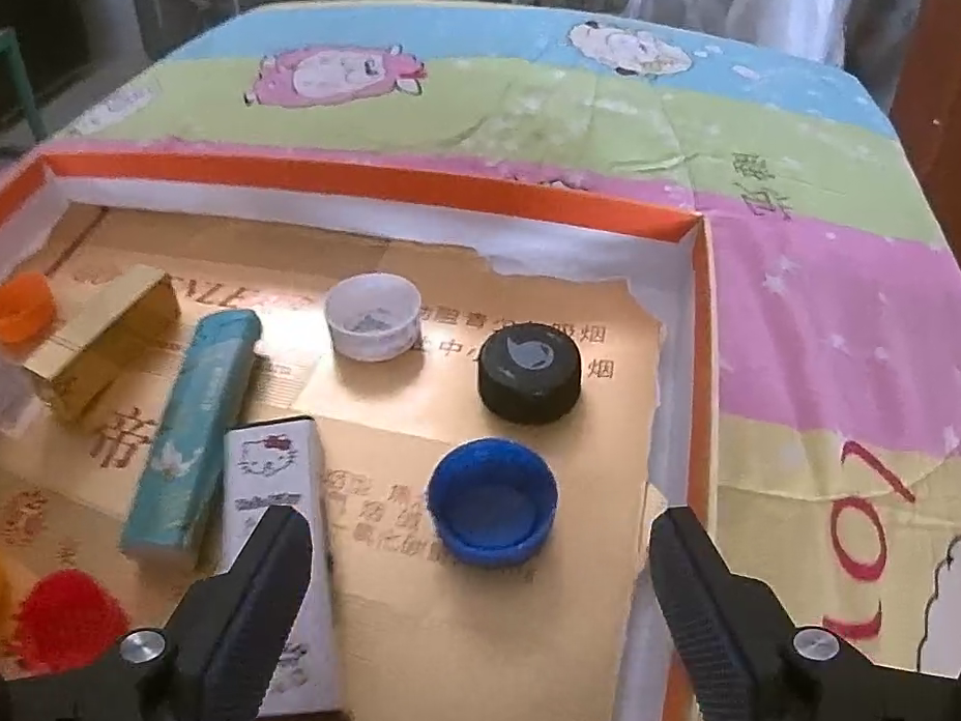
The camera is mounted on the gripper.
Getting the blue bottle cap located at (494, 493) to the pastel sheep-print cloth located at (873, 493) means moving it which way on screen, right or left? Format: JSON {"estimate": "right"}
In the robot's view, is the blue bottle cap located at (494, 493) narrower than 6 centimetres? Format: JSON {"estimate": true}
